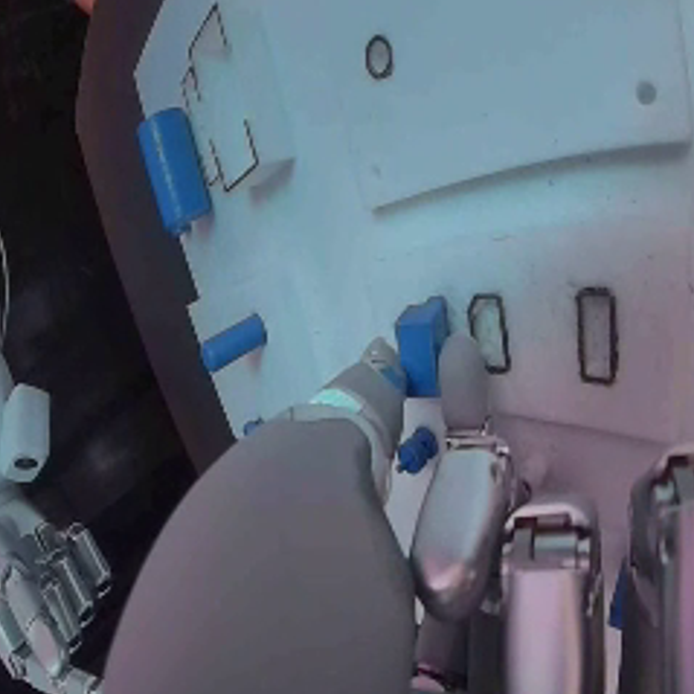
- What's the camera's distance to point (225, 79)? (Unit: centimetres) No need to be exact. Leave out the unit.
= 18
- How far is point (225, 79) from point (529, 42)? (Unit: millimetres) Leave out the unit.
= 141
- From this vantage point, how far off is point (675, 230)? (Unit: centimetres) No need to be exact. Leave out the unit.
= 8
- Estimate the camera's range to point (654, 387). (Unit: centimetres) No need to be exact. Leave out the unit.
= 9
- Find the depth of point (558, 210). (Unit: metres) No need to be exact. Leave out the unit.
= 0.11
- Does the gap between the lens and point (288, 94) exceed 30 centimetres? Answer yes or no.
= no
